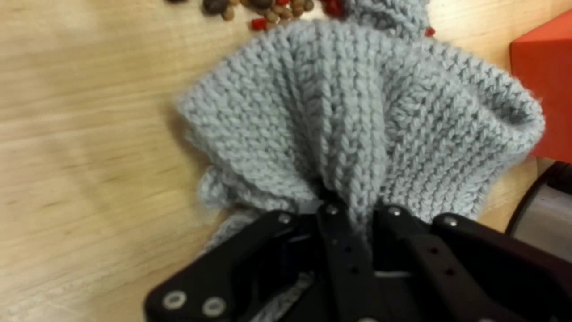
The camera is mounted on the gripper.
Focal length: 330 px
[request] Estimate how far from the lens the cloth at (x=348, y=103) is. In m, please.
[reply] roughly 0.121 m
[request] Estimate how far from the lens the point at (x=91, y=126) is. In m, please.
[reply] roughly 0.127 m
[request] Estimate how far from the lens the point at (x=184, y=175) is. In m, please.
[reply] roughly 0.146 m
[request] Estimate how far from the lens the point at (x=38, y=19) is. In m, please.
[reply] roughly 0.113 m
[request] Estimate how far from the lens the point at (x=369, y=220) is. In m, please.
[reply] roughly 0.135 m
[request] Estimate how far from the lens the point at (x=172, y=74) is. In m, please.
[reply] roughly 0.134 m
